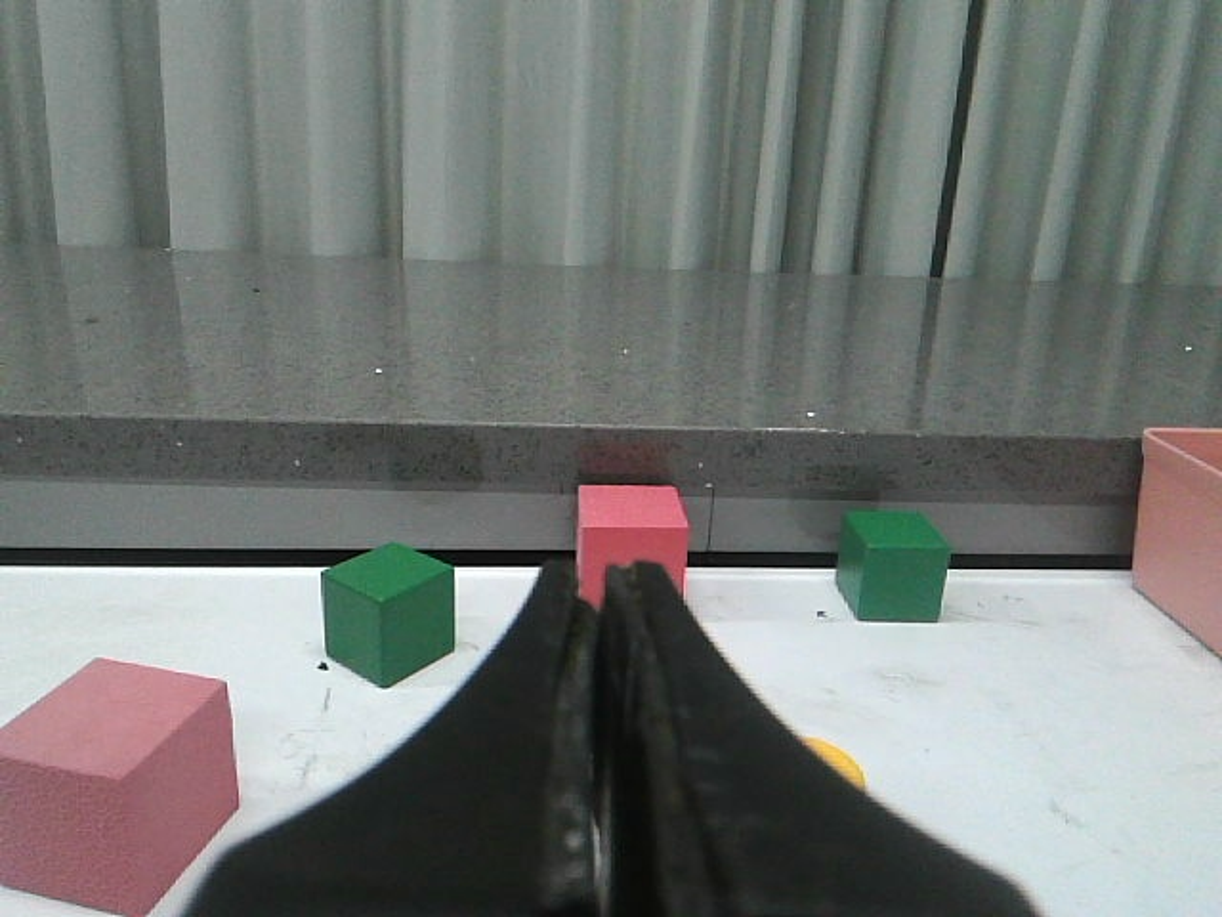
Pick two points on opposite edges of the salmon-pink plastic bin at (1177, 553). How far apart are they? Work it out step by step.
Real span ≈ 11.6 cm
Edge pixels: (1177, 428), (1177, 619)
Span in pixels = 619 - 428 = 191 px
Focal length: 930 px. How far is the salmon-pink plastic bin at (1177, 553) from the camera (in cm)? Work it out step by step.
Depth = focal length · real span / span in pixels = 930 · 11.6 / 191 = 56.5 cm
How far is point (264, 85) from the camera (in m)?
1.110
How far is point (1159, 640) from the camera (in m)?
0.538
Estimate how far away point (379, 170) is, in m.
1.159
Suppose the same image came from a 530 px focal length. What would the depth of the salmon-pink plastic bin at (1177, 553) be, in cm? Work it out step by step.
Depth = focal length · real span / span in pixels = 530 · 11.6 / 191 = 32.2 cm
